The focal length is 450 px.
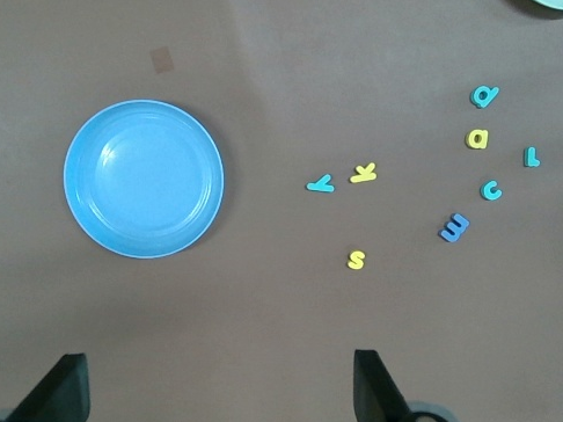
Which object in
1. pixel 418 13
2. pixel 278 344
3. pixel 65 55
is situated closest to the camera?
pixel 65 55

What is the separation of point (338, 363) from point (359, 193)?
240 mm

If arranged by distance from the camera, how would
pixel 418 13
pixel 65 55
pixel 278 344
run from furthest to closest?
pixel 278 344
pixel 418 13
pixel 65 55

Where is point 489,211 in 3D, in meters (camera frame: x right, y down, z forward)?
(0.279, 0.000, 0.623)

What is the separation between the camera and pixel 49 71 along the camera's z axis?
53.6cm

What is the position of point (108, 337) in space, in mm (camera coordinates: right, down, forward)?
(-235, 172, 601)

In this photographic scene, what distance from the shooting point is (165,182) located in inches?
22.42

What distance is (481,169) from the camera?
2.008ft

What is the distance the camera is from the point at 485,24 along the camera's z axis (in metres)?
0.581

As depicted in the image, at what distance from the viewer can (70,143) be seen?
0.554 meters

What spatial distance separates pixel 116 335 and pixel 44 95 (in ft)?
1.079

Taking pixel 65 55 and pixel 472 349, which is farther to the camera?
pixel 472 349

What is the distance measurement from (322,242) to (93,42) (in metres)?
0.391

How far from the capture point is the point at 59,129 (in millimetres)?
549

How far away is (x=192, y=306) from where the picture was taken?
605mm

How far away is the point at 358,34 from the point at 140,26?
275 mm

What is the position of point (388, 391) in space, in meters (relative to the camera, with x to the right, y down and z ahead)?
(0.029, 0.048, 0.125)

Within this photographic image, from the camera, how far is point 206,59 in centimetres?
55.3

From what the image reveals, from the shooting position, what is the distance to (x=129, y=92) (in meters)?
0.550

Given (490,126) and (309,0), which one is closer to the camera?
(309,0)

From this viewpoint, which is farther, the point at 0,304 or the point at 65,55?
the point at 0,304

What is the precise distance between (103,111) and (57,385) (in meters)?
0.465

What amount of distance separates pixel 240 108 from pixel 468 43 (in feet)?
1.003
